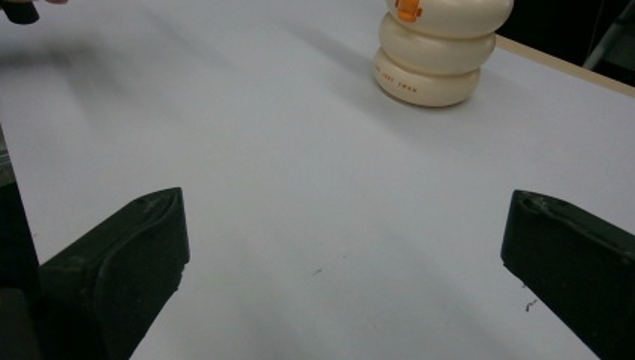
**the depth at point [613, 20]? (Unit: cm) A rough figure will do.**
around 134 centimetres

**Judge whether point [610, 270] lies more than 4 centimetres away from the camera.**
yes

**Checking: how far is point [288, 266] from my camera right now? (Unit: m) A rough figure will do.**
around 0.19 metres

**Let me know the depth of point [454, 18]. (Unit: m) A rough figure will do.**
around 0.24 metres

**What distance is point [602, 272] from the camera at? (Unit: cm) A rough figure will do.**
around 6 centimetres

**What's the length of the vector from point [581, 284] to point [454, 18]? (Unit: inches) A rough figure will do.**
around 9 inches

